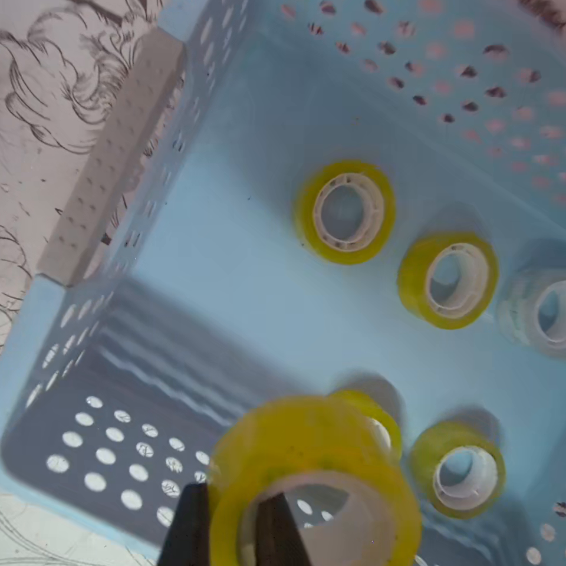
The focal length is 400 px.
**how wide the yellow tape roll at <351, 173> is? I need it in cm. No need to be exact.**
5 centimeters

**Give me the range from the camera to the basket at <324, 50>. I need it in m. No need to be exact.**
0.20 meters

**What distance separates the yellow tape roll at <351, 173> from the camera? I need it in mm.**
195 millimeters

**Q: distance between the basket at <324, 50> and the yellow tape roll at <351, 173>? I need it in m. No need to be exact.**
0.06 meters

